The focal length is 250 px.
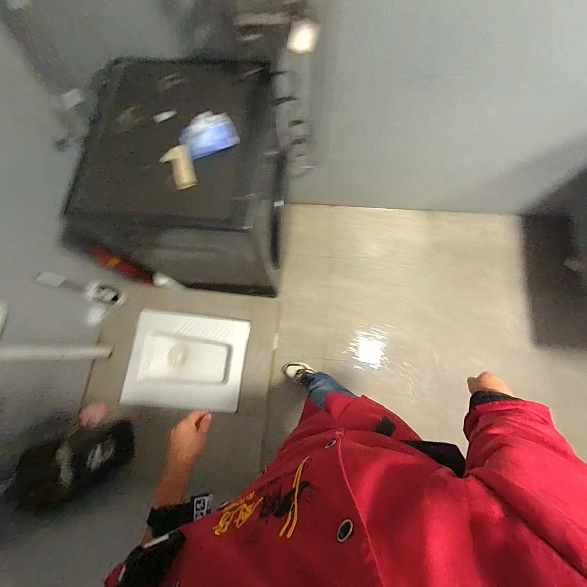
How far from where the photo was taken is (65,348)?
1.116 m

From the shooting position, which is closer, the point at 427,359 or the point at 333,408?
the point at 333,408

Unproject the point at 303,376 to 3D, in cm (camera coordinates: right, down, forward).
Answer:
(5.4, 43.3, 133.1)

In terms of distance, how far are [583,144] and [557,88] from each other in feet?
0.943

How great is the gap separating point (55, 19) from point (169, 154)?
1.989 feet

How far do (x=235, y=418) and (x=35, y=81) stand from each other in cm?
155.1

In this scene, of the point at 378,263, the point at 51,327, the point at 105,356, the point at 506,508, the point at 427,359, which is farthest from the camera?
the point at 378,263

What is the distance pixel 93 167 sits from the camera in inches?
33.41

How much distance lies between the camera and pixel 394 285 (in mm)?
1539

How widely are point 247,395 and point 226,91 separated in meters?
1.225

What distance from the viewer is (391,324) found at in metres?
1.486

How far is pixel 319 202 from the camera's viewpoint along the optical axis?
167.3cm

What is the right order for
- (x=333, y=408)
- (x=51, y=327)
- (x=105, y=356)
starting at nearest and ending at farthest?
(x=333, y=408) < (x=51, y=327) < (x=105, y=356)

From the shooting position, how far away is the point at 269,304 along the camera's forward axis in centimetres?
144.9

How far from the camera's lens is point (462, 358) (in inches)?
57.37

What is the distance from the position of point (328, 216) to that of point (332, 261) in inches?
11.73

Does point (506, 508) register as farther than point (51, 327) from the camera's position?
No

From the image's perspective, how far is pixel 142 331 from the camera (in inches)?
53.03

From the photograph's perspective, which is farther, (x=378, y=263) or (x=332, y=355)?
(x=378, y=263)

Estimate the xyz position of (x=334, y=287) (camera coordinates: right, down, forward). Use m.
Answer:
(0.248, -0.035, 1.546)

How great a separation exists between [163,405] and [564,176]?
2353 millimetres

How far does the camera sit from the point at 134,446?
1.155 meters

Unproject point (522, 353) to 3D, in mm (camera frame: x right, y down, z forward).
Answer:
(1301, 343, 1448)
